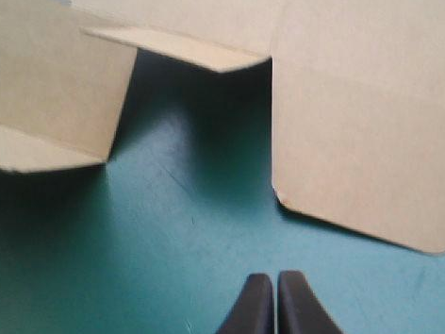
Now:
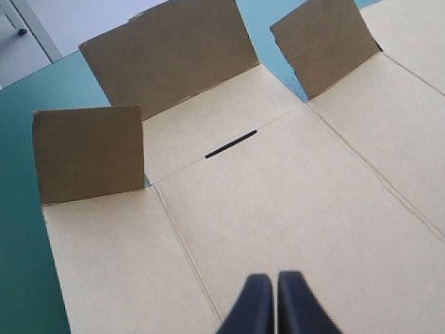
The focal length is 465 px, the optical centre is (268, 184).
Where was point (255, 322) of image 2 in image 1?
on the gripper
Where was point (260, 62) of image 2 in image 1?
out of view
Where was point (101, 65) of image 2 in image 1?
out of view
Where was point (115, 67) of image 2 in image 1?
out of view
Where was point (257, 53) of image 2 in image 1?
out of view
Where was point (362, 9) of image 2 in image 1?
out of view
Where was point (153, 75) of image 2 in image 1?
out of view
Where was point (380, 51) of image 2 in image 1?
out of view
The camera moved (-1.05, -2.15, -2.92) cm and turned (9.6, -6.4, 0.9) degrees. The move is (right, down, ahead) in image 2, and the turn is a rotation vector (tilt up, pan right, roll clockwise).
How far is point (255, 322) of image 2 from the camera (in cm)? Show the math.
Same point in image 1: it moves with the camera, so can't triangulate
Depth ≈ 9.1 cm
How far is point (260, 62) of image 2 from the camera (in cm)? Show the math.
Same point in image 1: out of view, so can't triangulate
Depth ≈ 56.5 cm
